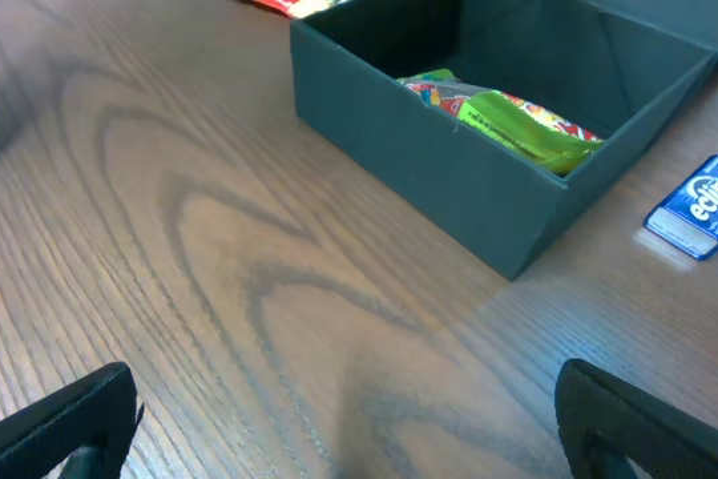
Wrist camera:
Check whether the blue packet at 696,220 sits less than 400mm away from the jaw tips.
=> yes
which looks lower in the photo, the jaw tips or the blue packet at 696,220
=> the jaw tips
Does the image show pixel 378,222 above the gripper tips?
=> yes
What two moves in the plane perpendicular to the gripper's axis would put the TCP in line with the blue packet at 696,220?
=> 212mm to the right, 25mm down
